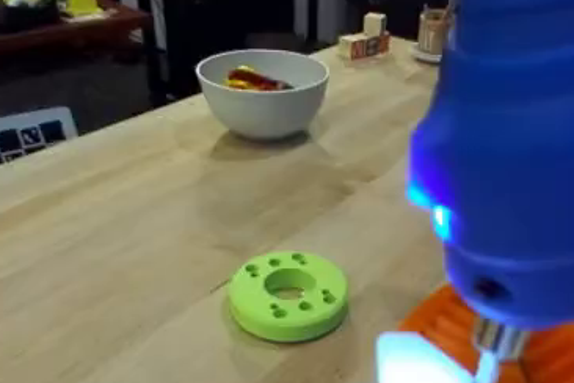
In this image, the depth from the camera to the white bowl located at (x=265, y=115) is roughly 24.3 inches.
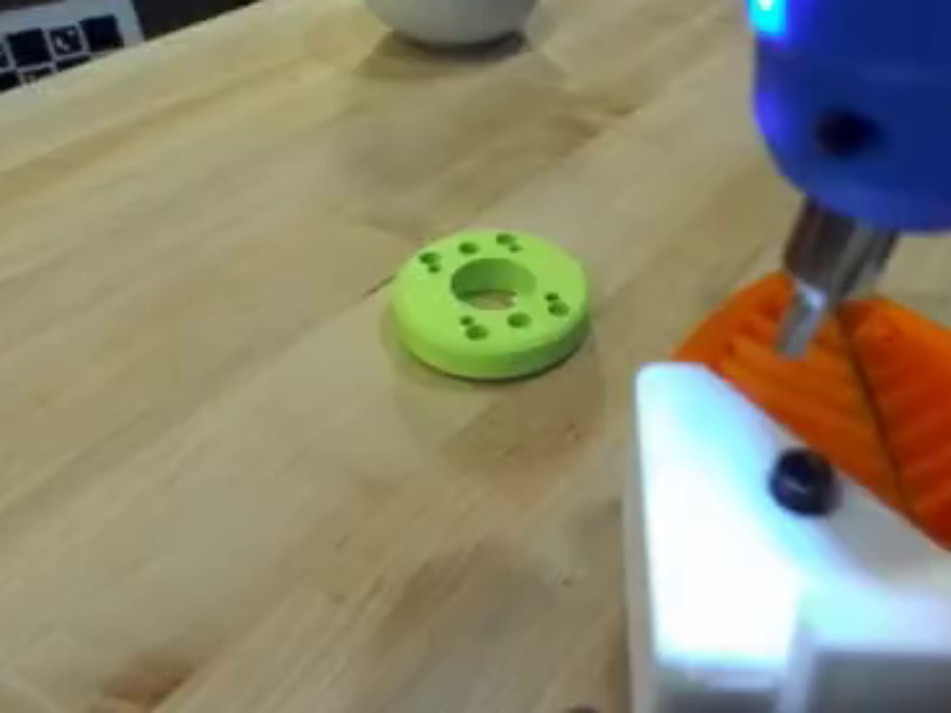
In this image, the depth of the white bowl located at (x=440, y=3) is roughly 24.2 inches.
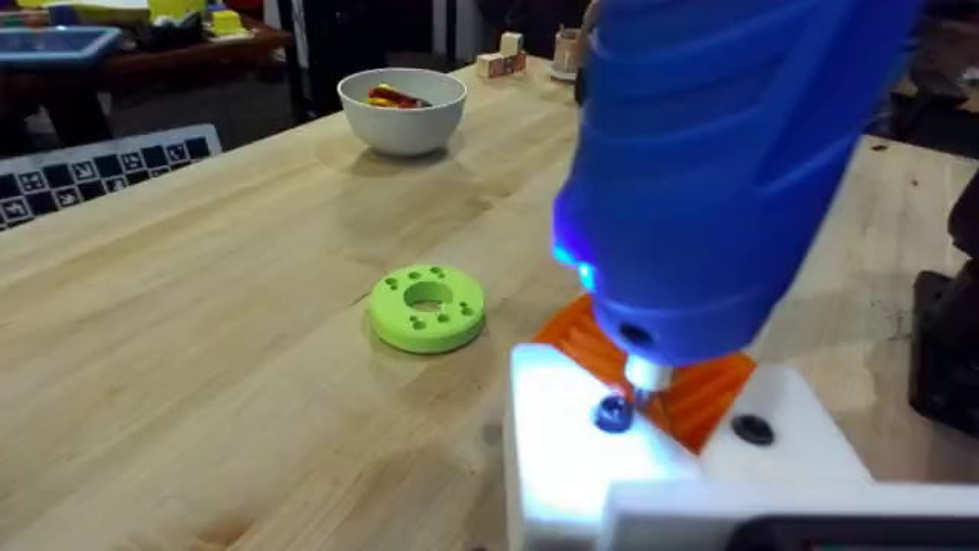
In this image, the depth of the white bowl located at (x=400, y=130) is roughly 24.2 inches.
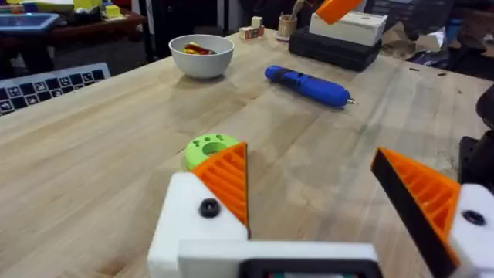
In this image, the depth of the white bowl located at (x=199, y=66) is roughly 24.2 inches.
